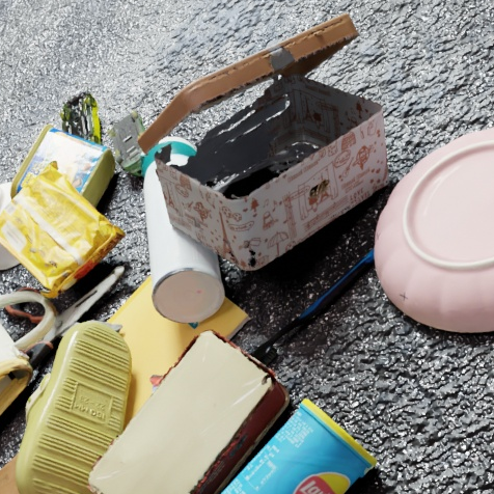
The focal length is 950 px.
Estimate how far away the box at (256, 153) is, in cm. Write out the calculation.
Edge pixels: (165, 204), (381, 106)
Actual span across the line of sight ≈ 20.6 cm
Span in the image = sqrt((381 - 165)^2 + (204 - 106)^2) = 237 px
Distance from the camera = focal length * actual span / span in the image = 950 * 20.6 / 237 = 82.6 cm
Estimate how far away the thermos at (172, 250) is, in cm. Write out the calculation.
Edge pixels: (161, 140), (196, 324)
Actual span across the line of sight ≈ 18.6 cm
Span in the image = sqrt((196 - 161)^2 + (324 - 140)^2) = 187 px
Distance from the camera = focal length * actual span / span in the image = 950 * 18.6 / 187 = 94.5 cm
